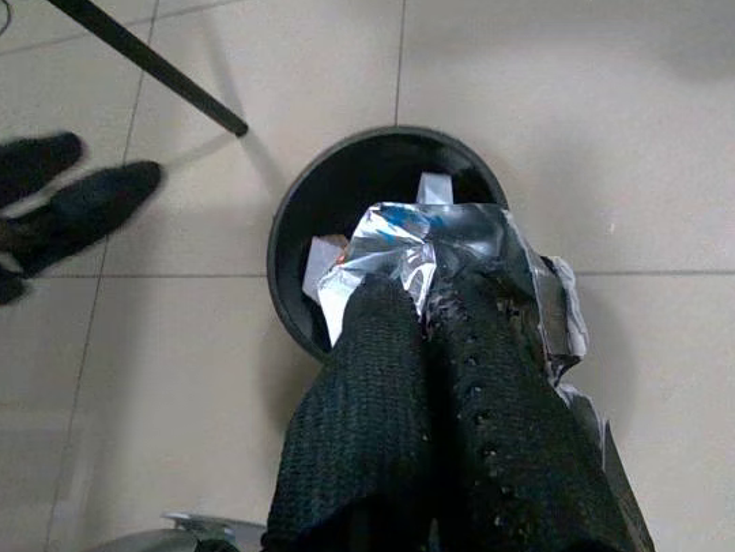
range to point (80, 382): 960 millimeters.
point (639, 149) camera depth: 693 millimeters.
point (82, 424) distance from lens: 943 millimeters.
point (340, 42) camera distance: 901 millimeters.
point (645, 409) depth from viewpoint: 622 millimeters.
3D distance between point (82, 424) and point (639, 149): 958 millimeters.
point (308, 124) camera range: 888 millimeters.
